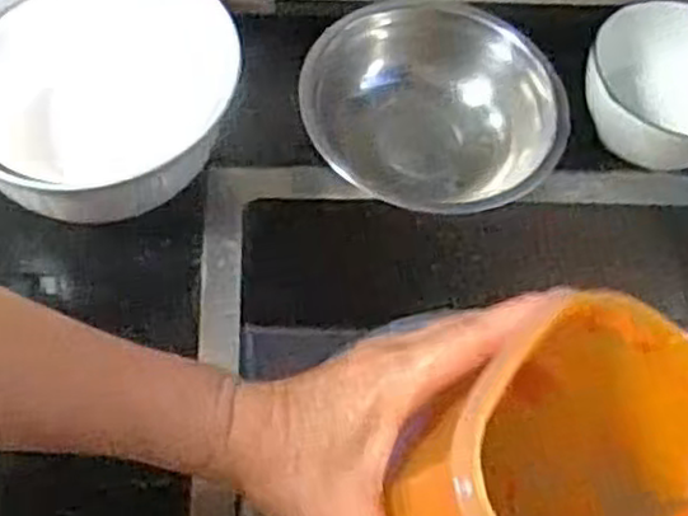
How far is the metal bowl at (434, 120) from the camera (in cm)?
58.0
